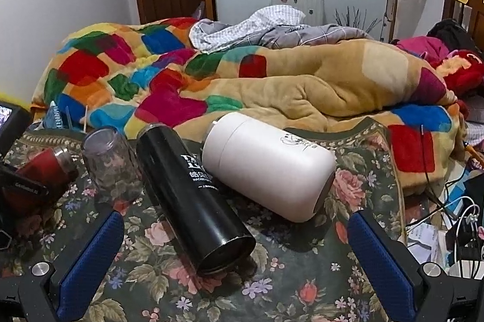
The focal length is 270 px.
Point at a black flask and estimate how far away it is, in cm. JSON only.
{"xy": [213, 237], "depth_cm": 21.3}
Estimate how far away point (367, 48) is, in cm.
56.3
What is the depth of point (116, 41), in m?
0.861
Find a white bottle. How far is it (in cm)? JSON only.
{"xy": [278, 169], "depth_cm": 24.8}
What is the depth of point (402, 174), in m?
0.446
